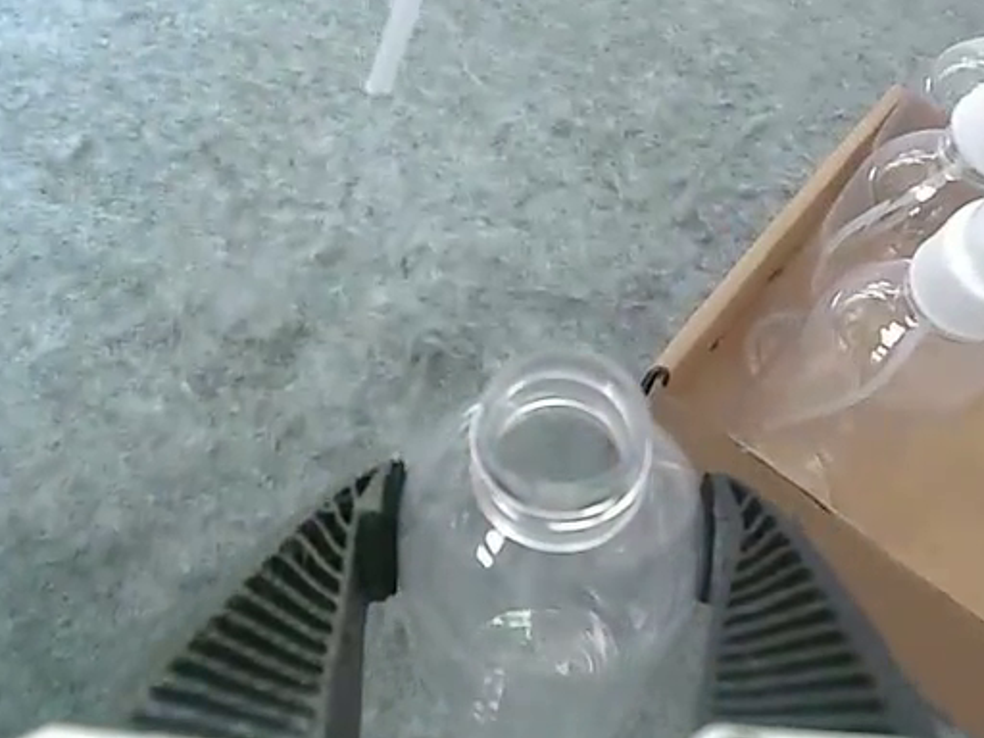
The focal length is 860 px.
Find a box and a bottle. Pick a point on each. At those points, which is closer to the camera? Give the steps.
Box: at (983, 560), depth ≈ 26.7 cm
Bottle: at (550, 527), depth ≈ 11.8 cm
Depths: 11.8 < 26.7
Closer to the camera: bottle
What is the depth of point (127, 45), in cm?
32.4
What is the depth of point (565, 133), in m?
0.34
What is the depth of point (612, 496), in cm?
11.6
